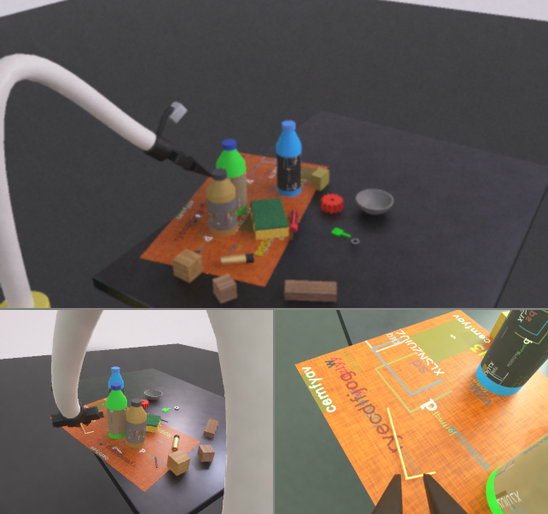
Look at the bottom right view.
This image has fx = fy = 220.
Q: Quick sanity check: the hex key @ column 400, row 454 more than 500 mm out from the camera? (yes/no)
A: No
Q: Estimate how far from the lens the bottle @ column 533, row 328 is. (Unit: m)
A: 0.206
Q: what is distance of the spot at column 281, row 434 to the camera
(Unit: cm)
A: 87.2
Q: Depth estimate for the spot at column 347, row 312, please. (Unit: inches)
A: 12.6
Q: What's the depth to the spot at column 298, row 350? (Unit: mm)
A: 1149
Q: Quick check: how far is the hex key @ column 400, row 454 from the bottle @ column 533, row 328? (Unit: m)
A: 0.163
